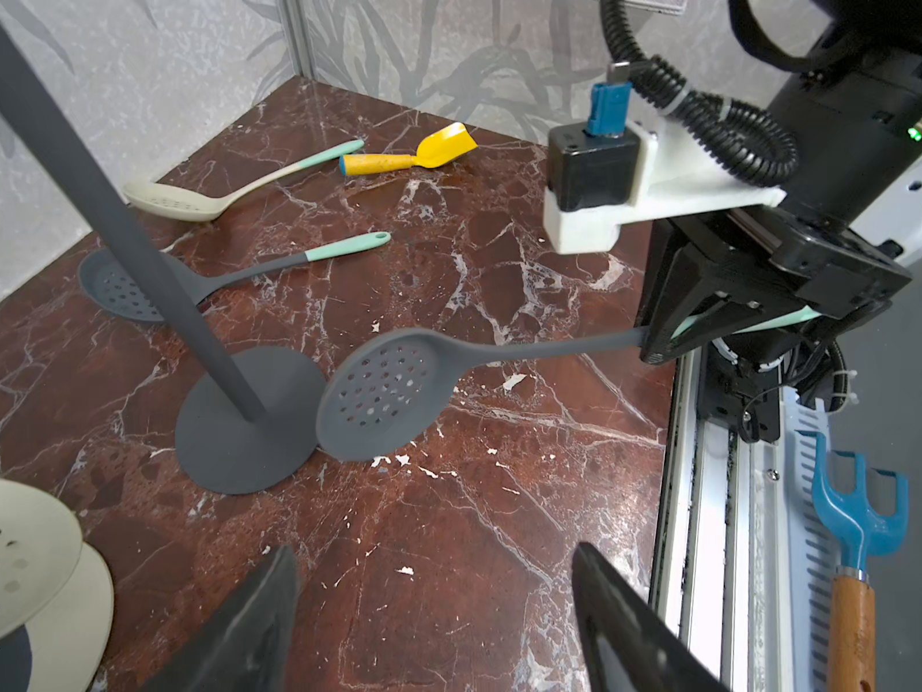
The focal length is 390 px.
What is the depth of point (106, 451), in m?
0.35
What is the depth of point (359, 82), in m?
0.74
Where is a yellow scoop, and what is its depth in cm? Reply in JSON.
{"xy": [445, 145], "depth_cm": 57.1}
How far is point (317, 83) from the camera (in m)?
0.70
